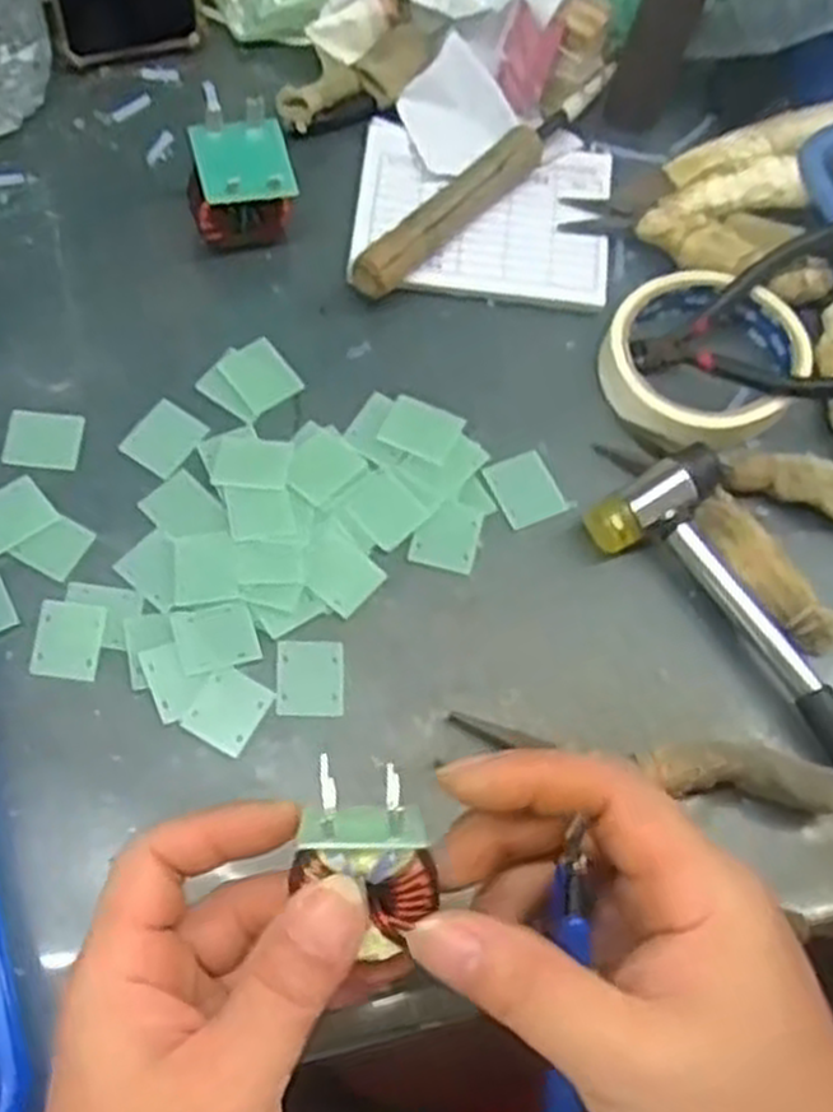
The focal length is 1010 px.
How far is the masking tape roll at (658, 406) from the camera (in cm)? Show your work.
Edges: (596, 360), (813, 360)
Actual span across the line of sight: about 10.5 cm
Apparent span = 813 - 596 = 217 px
Depth = focal length * actual span / apparent span = 1010 * 10.5 / 217 = 48.9 cm
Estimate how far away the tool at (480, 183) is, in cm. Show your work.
Edges: (353, 289), (614, 68)
Actual span across the line of sight: about 17.5 cm
Apparent span = sqrt((614 - 353)^2 + (289 - 68)^2) = 342 px
Depth = focal length * actual span / apparent span = 1010 * 17.5 / 342 = 51.7 cm
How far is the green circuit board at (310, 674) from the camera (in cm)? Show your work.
Edges: (310, 640), (310, 718)
Actual span across the line of sight: about 3.4 cm
Apparent span = 718 - 640 = 78 px
Depth = focal length * actual span / apparent span = 1010 * 3.4 / 78 = 44.0 cm
